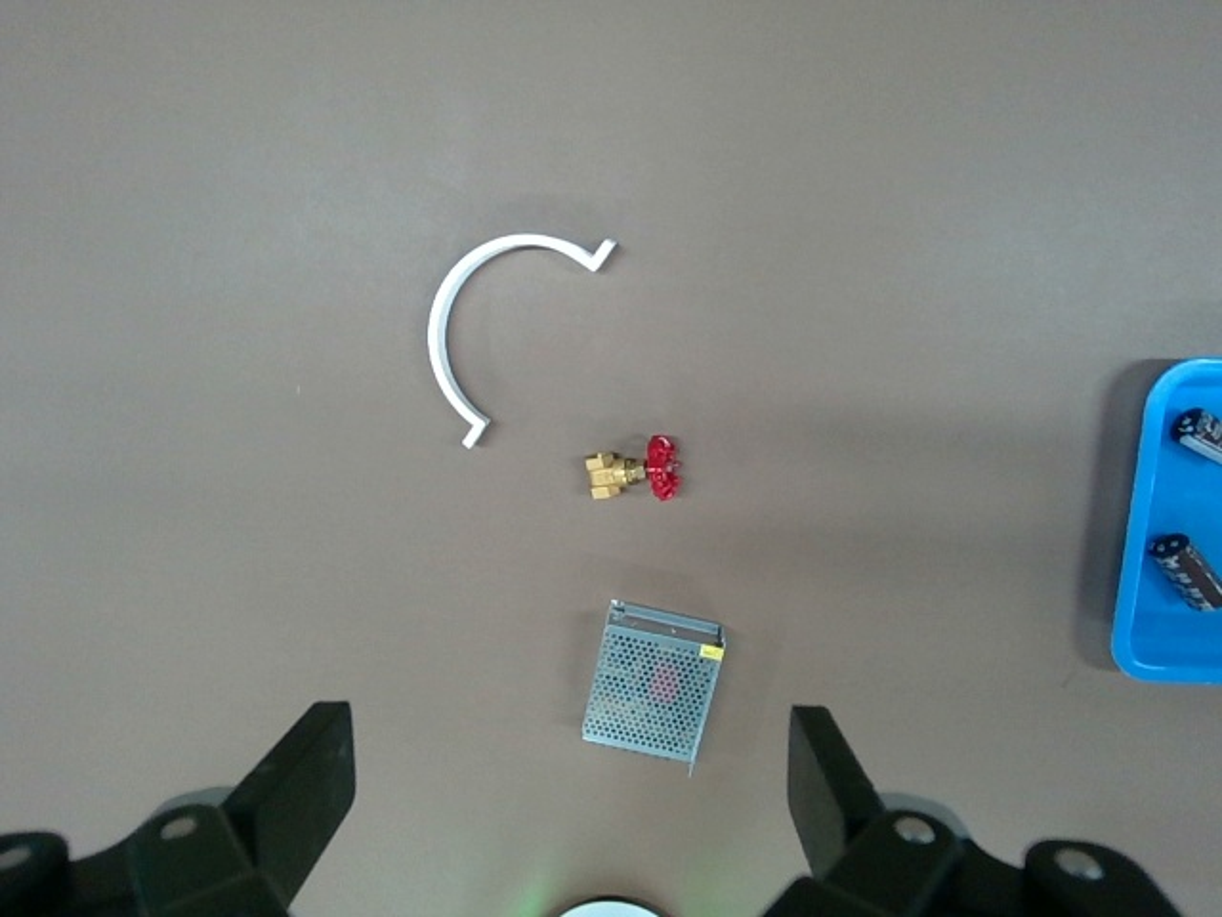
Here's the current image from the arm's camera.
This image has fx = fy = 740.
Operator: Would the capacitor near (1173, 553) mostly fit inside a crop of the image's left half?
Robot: No.
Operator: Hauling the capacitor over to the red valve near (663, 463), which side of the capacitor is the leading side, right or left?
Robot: Left.
